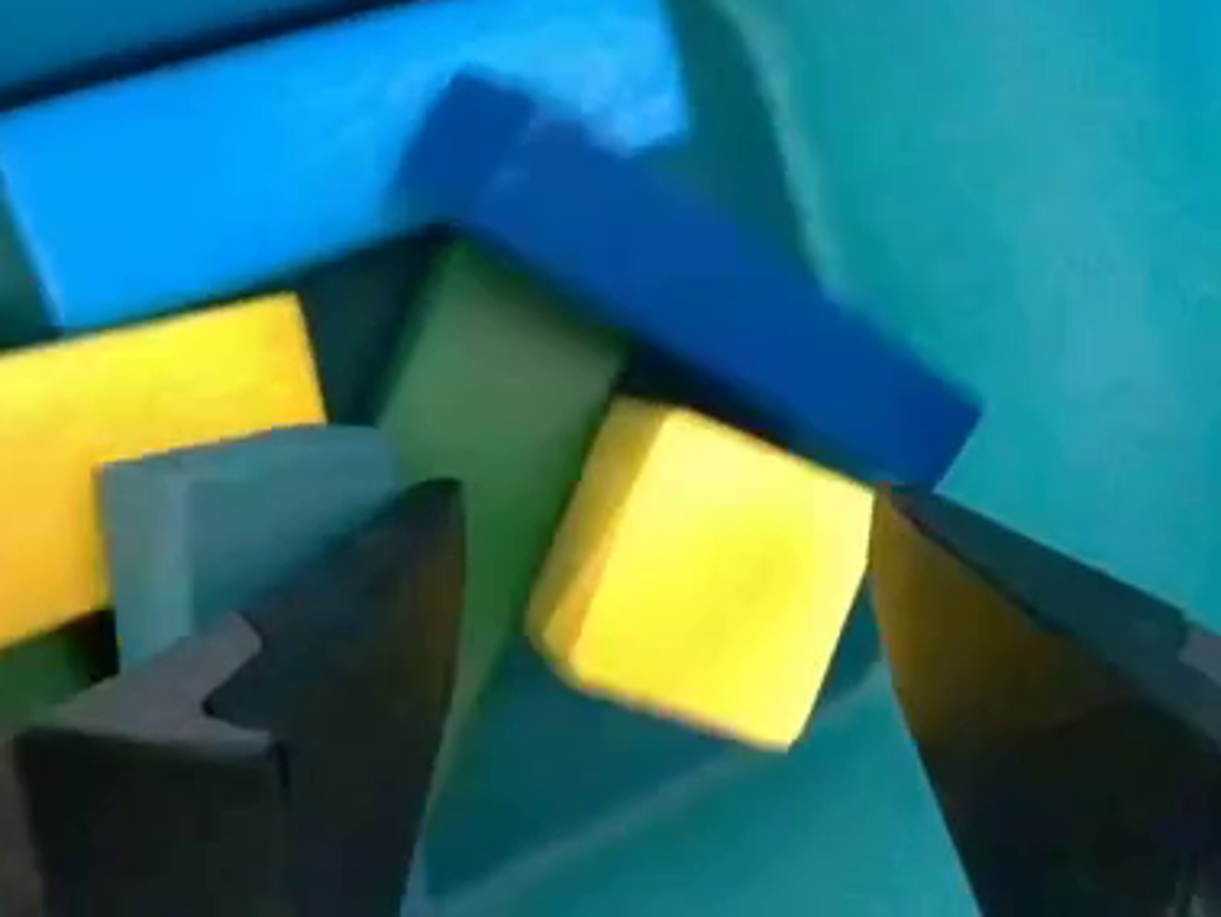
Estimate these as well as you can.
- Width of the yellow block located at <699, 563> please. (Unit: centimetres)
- About 3 cm.
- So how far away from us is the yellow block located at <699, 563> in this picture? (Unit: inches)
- About 5 in.
